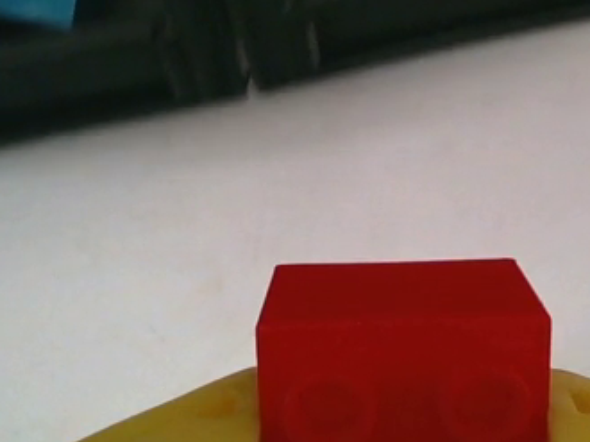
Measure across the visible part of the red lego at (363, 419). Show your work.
Actual size ≈ 3.0 cm
Opposite edges: (261, 419), (546, 419)
Apparent size = 546 - 261 = 285 px
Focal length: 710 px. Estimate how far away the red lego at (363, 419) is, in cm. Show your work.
Distance from the camera = focal length * actual size / apparent size = 710 * 3.0 / 285 = 7.5 cm
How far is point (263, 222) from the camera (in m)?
0.191
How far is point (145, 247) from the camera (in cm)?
18.8
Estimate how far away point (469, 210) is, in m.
0.198
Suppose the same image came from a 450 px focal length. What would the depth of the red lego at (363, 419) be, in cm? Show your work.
Distance from the camera = focal length * actual size / apparent size = 450 * 3.0 / 285 = 4.7 cm
